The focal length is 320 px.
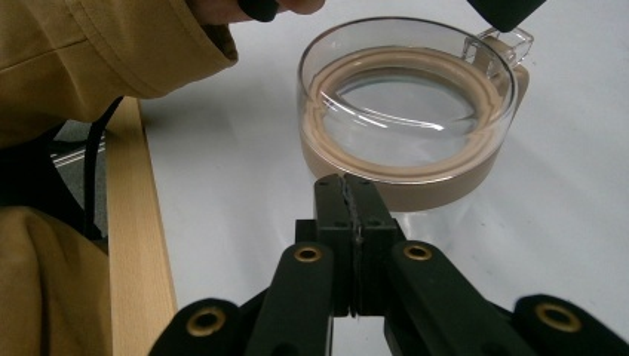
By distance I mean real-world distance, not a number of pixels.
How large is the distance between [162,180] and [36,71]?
0.097 m

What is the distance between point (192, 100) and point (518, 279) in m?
0.277

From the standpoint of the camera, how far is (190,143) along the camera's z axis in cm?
25.6

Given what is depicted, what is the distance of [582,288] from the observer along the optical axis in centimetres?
16.5

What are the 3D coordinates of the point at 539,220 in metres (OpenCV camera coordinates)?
(0.134, 0.024, 0.189)

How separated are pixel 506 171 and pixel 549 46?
0.151m

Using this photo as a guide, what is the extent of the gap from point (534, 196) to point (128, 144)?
0.982ft

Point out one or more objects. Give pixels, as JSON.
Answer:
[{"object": "tan-rimmed glass lid", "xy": [407, 111]}]

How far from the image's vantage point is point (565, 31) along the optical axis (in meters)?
0.287

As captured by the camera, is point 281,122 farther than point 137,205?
Yes

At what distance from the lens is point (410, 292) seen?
6.0 cm

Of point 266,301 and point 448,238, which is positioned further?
point 448,238

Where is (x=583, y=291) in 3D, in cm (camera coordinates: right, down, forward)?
(13.9, 5.8, 16.4)

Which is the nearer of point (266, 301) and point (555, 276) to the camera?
point (266, 301)

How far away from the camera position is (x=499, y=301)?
16.6 cm

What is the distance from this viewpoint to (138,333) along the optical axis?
0.177 meters

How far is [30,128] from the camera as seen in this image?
234 mm

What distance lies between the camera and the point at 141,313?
0.183 meters
